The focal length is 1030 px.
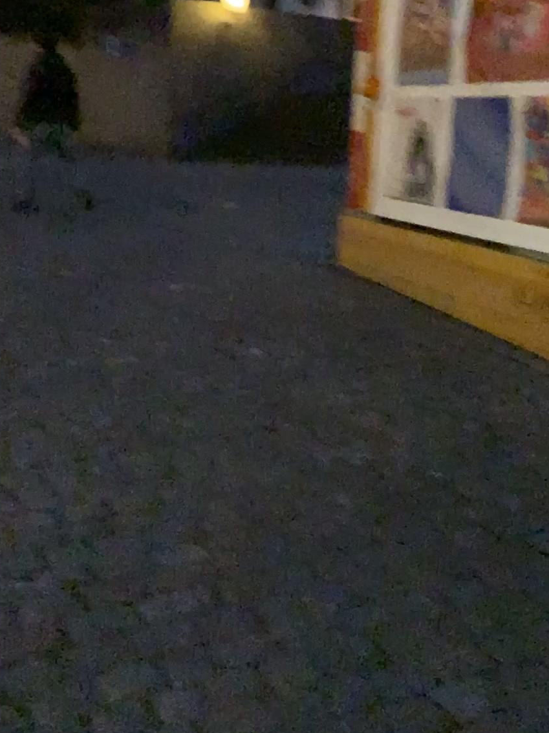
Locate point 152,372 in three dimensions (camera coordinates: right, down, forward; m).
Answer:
(-0.51, 0.02, 4.44)

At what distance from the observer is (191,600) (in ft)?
8.59

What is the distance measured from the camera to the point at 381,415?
390 centimetres

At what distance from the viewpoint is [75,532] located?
2976 mm

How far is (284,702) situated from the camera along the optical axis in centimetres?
223

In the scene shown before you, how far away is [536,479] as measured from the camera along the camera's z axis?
3283mm

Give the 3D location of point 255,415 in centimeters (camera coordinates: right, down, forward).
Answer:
(-7, 18, 392)

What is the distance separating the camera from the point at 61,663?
237cm

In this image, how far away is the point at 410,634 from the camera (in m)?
2.46

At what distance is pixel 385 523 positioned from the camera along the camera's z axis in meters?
3.02

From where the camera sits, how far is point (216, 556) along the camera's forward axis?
284 centimetres
